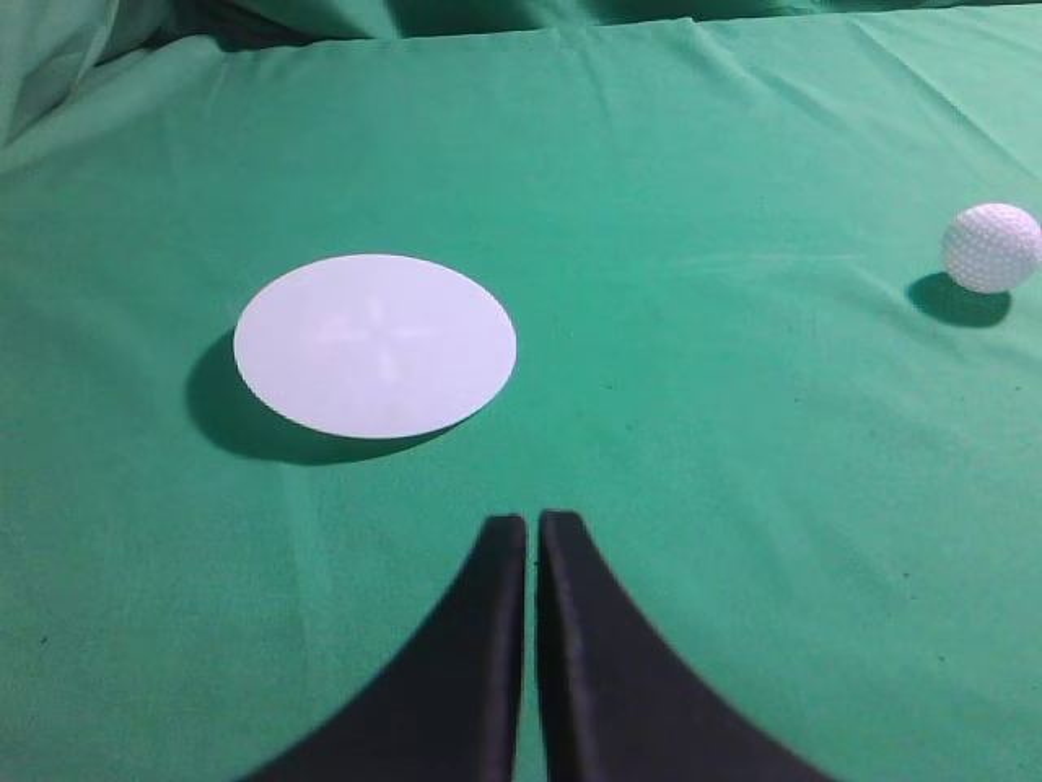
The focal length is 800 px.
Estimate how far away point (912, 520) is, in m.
0.278
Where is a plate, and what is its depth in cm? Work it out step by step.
Pixel: (375, 344)
Opposite edges: (233, 347), (516, 347)
Span in pixels = 516 - 233 = 283 px
True span: about 12.0 cm
Depth = focal length * true span / span in pixels = 800 * 12.0 / 283 = 33.9 cm
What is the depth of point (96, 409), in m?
0.330
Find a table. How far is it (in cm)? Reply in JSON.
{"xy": [700, 487], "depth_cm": 29.1}
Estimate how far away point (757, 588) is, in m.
0.259
